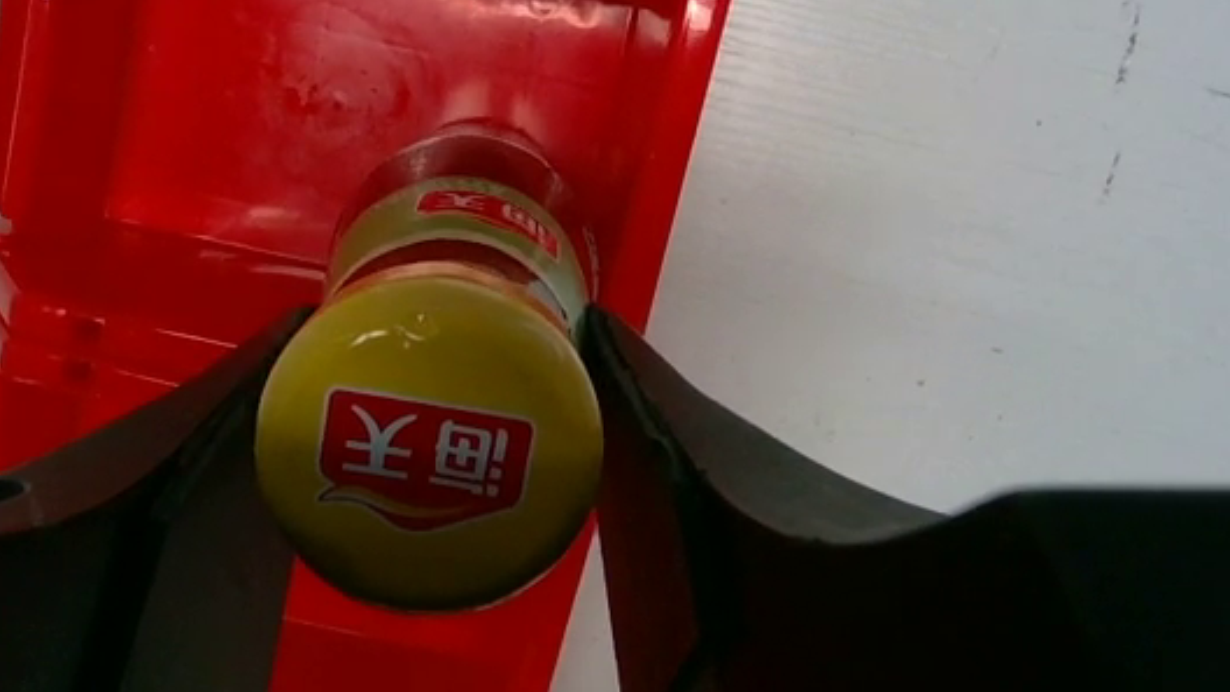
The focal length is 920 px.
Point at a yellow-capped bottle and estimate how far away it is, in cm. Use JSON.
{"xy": [427, 448], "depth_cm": 9.6}
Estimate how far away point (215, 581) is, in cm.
9.3
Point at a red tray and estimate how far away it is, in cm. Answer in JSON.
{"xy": [250, 5], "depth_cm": 26.5}
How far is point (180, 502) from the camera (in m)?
0.08
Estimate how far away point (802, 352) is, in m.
0.28
